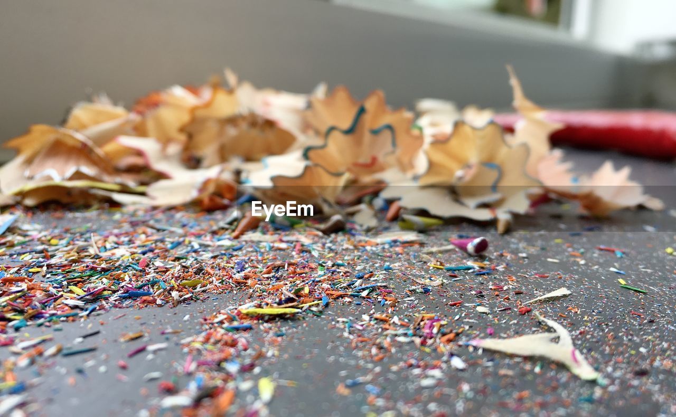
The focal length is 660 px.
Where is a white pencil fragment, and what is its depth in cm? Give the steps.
Position in the image: (543, 349)
Edges: (470, 340), (598, 373)
Apparent size = sqrt((598 - 470)^2 + (373 - 340)^2) = 132 px
Real size: about 1.2 cm
Depth = focal length * real size / apparent size = 660 * 1.2 / 132 = 6.0 cm
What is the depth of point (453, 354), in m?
0.060
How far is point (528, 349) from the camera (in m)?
0.060
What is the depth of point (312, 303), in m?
0.068
